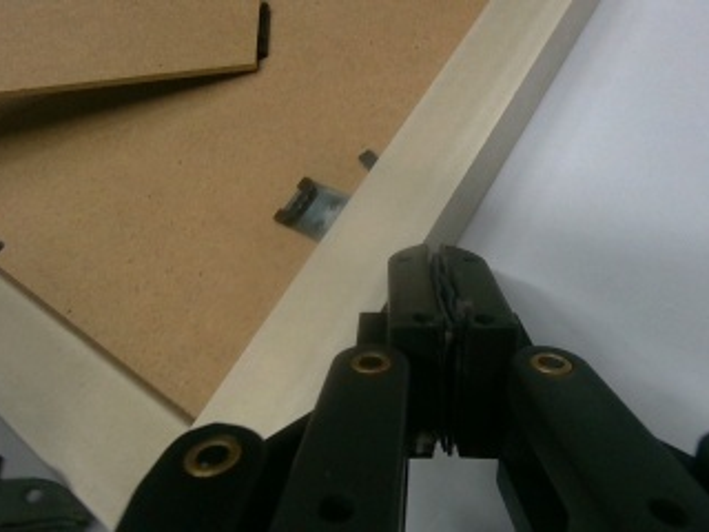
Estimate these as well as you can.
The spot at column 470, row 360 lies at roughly 7.0cm from the camera.
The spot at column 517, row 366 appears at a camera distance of 6.5cm.
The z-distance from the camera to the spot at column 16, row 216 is 17.6cm.
